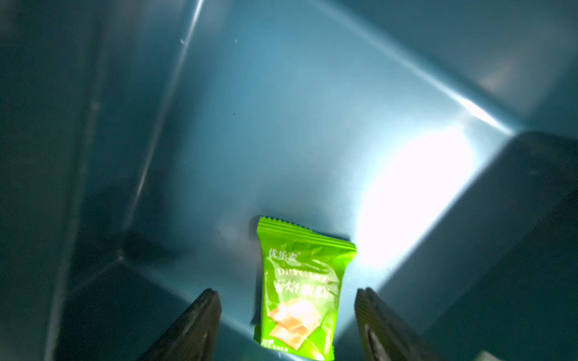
**depth of the spot at pixel <509, 328>
Measure in centimeters. Round it.**
Looking through the camera, the spot at pixel <509, 328> is about 9 cm away.

**Which of the spot at pixel <381, 301> or the spot at pixel <142, 183> is the shorter distance from the camera?**
Measured from the camera, the closer of the spot at pixel <381, 301> and the spot at pixel <142, 183> is the spot at pixel <381, 301>.

**If I'm looking through this camera, how far away is the spot at pixel <284, 257> (centimeters)? Round it.**
Measured from the camera, the spot at pixel <284, 257> is 11 cm away.

